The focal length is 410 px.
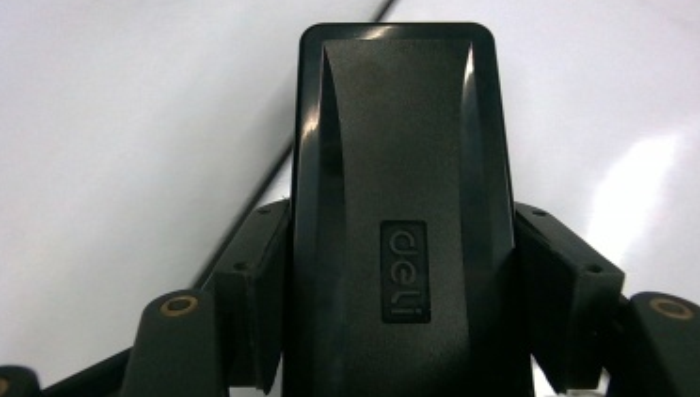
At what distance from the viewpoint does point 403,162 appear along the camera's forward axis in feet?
0.28

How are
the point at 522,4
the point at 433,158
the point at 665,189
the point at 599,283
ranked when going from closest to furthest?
the point at 599,283 → the point at 433,158 → the point at 665,189 → the point at 522,4

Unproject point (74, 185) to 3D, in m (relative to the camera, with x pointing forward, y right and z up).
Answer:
(0.132, -0.088, 0.004)

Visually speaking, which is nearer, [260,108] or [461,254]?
[461,254]

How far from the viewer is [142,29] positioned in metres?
0.15

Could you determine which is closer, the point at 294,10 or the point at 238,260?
the point at 238,260

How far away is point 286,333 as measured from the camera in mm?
77

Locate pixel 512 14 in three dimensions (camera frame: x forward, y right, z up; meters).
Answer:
(0.140, 0.056, 0.064)

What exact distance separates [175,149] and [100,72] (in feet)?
0.14

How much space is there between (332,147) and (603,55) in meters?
0.11

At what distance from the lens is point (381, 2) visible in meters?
0.15

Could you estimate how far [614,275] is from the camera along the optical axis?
0.06 metres

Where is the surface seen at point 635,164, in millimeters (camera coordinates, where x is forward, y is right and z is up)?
(122, 87, 10)

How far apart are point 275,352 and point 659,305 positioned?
0.06 meters

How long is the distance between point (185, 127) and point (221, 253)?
46 mm

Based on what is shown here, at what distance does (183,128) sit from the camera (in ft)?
0.45

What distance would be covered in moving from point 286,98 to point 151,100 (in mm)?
46

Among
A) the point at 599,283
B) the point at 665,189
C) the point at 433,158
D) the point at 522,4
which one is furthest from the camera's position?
the point at 522,4

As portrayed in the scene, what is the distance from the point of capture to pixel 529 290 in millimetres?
74

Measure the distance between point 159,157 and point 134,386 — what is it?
9.9 centimetres

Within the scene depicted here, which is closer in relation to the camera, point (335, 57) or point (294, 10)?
point (335, 57)

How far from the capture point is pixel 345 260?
78mm

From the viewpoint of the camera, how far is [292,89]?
139mm
